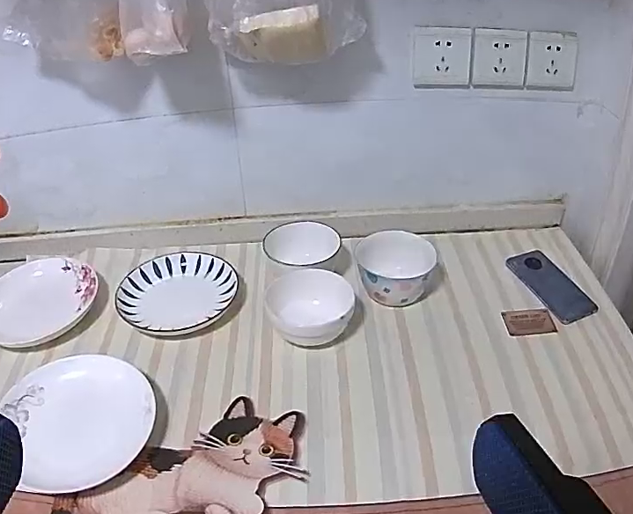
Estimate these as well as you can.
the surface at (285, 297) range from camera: 28 inches
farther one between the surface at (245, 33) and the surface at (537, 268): the surface at (537, 268)
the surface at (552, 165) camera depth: 32 inches
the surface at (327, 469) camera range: 21 inches
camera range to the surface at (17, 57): 26 inches
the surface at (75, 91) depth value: 28 inches
